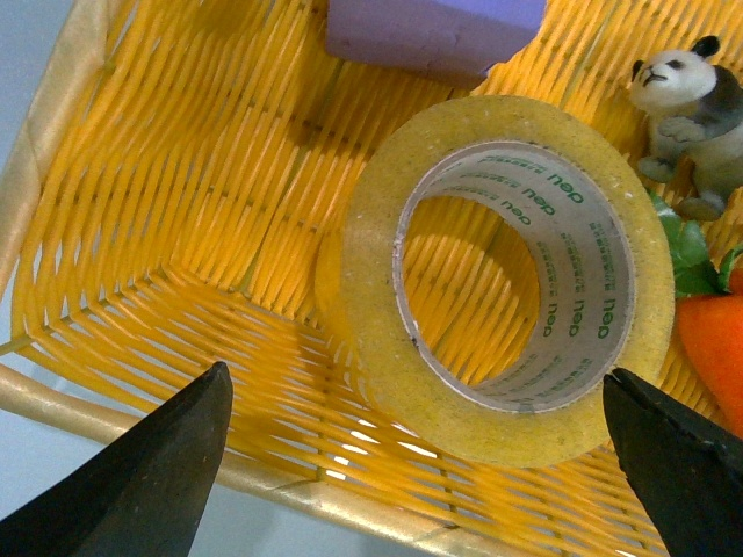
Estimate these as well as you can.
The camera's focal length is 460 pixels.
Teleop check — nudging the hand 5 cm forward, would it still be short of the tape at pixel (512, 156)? yes
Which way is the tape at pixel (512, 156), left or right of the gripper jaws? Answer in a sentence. From the hand's current position, the tape at pixel (512, 156) is to the right.
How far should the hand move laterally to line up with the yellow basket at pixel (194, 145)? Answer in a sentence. Lining my fingers up with the yellow basket takes a sideways move of 7 cm left.
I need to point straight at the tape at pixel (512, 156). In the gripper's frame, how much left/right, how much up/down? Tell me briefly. You'd move 4 cm right and 3 cm up.
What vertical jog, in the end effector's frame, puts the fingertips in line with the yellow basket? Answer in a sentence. In the gripper's frame, the yellow basket sits relative to its pointing line, up or down, at 3 cm up.
